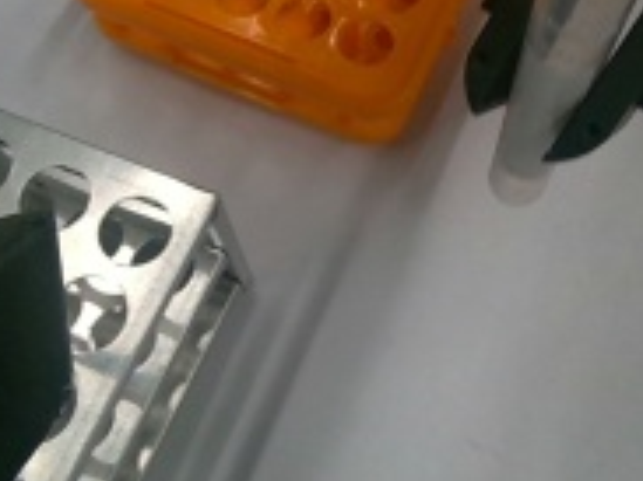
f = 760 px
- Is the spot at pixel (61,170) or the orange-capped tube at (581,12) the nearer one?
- the orange-capped tube at (581,12)
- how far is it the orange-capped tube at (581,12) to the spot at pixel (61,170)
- ~139mm
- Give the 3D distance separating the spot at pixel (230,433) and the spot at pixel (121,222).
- ~87mm
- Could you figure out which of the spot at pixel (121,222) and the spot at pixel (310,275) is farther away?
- the spot at pixel (310,275)
